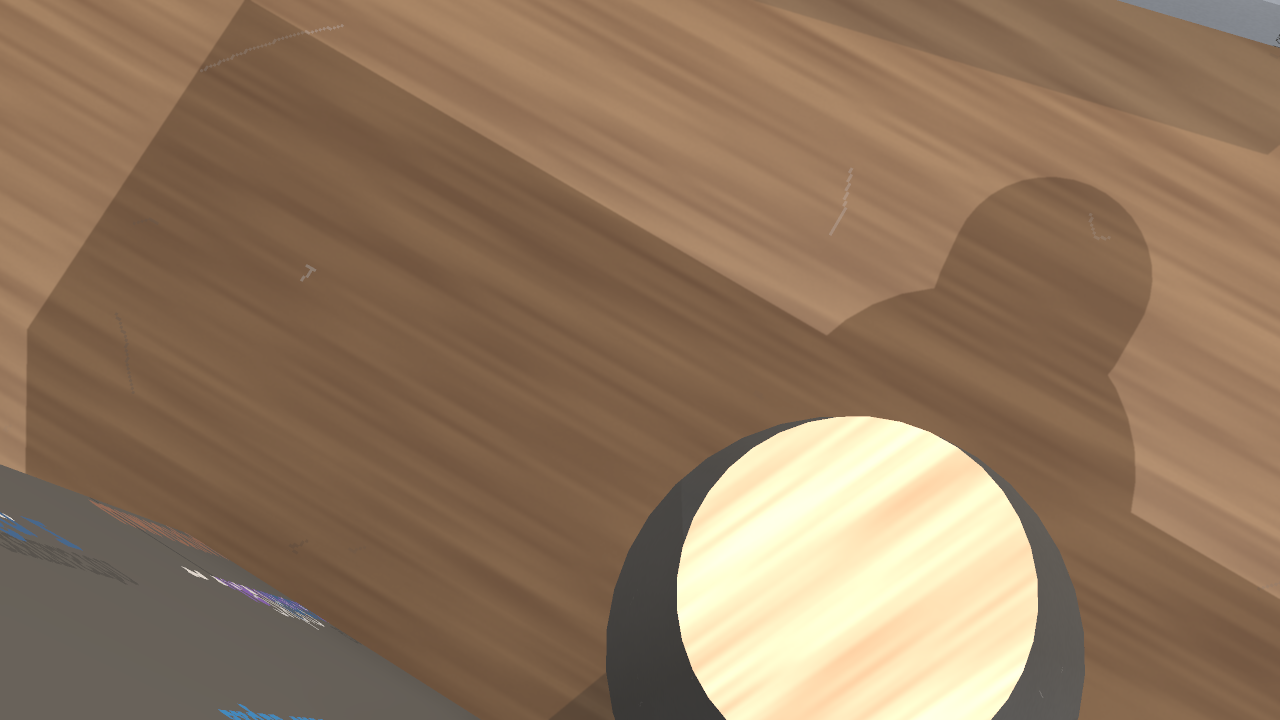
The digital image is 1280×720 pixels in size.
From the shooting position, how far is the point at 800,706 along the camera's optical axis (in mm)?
178

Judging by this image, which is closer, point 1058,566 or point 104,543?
point 1058,566

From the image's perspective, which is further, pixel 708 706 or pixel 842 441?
pixel 708 706

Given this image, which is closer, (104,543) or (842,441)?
(842,441)

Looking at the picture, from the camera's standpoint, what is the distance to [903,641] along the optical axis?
178 mm

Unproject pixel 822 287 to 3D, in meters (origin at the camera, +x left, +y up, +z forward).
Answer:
(-0.036, 0.014, 0.420)

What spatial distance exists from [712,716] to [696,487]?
0.128 ft

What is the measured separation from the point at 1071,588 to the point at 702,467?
0.048m

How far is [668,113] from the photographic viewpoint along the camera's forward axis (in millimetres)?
429

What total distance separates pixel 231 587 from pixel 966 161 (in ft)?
0.543

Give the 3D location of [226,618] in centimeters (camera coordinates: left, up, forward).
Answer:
(5.8, -3.6, 30.3)

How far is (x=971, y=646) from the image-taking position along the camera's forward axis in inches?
7.00

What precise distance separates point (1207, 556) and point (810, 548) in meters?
0.243

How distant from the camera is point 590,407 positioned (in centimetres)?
41.9

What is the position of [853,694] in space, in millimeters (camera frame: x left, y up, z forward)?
(-18, -28, 178)

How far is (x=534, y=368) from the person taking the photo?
16.60 inches

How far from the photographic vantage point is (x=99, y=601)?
9.32 inches

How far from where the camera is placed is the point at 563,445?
418 millimetres

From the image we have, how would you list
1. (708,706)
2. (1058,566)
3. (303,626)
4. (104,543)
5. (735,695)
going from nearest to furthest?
(735,695)
(708,706)
(1058,566)
(104,543)
(303,626)

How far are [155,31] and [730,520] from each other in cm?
29.2

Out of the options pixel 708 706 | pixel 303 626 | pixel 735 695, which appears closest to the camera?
pixel 735 695

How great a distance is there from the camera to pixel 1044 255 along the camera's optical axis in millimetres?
418

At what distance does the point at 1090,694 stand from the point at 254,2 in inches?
8.48
